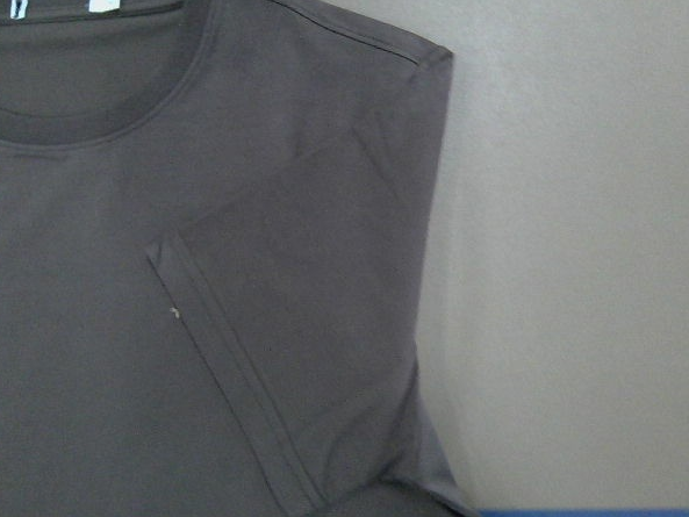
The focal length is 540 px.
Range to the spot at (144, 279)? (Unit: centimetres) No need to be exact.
31
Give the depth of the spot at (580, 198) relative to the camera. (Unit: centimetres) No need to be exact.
30
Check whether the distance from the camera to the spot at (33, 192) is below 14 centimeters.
no
